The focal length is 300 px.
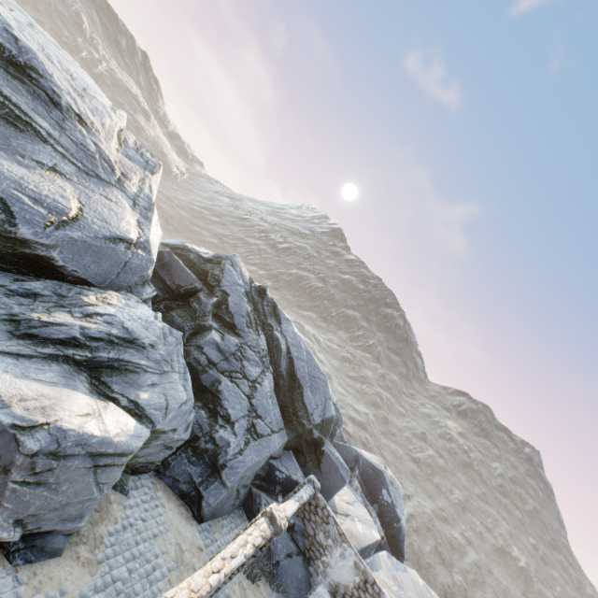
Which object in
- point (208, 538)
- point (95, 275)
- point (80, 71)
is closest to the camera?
point (95, 275)

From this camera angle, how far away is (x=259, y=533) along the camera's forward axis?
755 centimetres

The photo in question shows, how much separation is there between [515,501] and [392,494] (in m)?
79.8

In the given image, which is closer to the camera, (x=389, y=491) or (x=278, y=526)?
(x=278, y=526)

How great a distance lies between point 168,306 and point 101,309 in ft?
21.8

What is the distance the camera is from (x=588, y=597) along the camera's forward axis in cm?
6600

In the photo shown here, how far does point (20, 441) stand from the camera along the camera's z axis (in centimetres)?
542

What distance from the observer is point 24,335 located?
23.5 feet

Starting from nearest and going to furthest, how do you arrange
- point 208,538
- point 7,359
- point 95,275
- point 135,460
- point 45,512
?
point 45,512 < point 7,359 < point 135,460 < point 95,275 < point 208,538

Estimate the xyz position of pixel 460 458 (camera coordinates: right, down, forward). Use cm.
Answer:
(3767, 3723, 6988)

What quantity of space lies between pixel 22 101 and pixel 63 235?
198 inches

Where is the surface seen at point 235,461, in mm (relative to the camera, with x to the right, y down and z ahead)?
(-2391, 6146, 11336)

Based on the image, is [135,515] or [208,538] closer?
[135,515]

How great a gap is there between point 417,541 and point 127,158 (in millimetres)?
45298

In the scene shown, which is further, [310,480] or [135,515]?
[310,480]

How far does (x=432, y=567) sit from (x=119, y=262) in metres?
43.9

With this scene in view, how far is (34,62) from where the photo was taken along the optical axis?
986 cm

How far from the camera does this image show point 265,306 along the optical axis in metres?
18.6

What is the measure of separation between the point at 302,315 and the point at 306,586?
67104 mm

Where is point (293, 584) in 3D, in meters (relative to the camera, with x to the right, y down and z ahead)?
(-0.21, 11.58, 12.12)

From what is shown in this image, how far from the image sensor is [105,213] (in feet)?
33.6

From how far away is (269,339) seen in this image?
17344 millimetres

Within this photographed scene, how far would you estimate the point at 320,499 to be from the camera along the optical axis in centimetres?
1354
